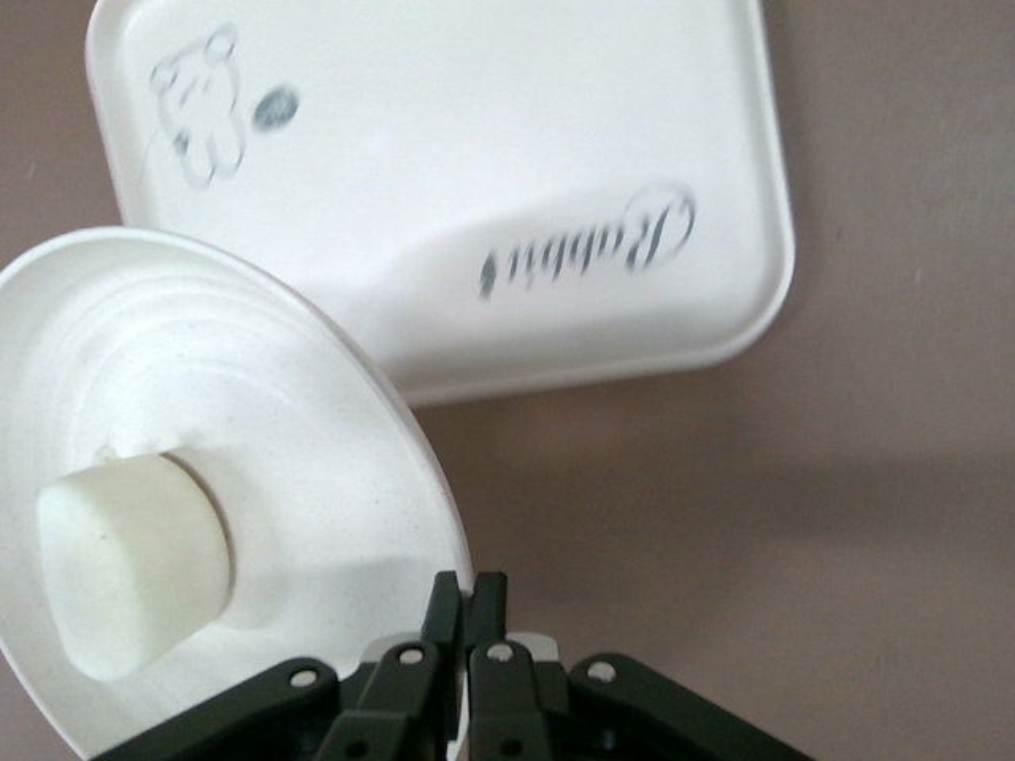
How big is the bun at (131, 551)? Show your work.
True size: about 5.7 cm
Opposite edges: (102, 463), (165, 653)
Size in pixels = sqrt((165 - 102)^2 + (653 - 463)^2) = 200 px
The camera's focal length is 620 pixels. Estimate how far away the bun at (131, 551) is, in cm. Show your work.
Depth = focal length * true size / size in pixels = 620 * 5.7 / 200 = 17.7 cm
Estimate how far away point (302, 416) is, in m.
0.168
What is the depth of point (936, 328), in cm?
18.9
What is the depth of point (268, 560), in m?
0.186
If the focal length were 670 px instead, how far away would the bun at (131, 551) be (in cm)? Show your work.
Depth = focal length * true size / size in pixels = 670 * 5.7 / 200 = 19.1 cm
